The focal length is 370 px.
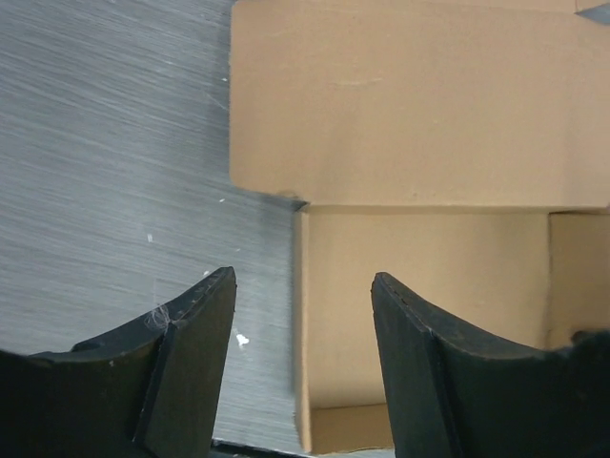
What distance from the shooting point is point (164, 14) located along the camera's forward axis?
0.992 feet

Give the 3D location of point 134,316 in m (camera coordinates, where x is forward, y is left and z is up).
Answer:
(0.326, 0.150, -0.075)

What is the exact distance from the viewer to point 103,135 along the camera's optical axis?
0.31m

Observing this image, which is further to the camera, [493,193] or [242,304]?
[242,304]

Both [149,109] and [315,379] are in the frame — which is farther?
[315,379]

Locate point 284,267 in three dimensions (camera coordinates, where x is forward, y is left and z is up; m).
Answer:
(0.338, 0.019, -0.033)

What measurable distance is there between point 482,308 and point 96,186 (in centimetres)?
37.2

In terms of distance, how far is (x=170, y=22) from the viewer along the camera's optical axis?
30.3cm

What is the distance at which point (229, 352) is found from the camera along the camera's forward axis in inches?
13.38

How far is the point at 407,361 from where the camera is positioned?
96mm

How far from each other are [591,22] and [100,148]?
437mm

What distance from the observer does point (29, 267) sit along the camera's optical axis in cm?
31.0

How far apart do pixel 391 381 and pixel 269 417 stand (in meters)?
0.28

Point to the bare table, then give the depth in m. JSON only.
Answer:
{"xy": [114, 143], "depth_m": 0.308}

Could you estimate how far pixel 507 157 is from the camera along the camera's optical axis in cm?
29.6

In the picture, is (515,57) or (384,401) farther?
(384,401)

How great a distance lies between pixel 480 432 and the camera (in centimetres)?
6.2

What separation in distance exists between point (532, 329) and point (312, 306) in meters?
0.23
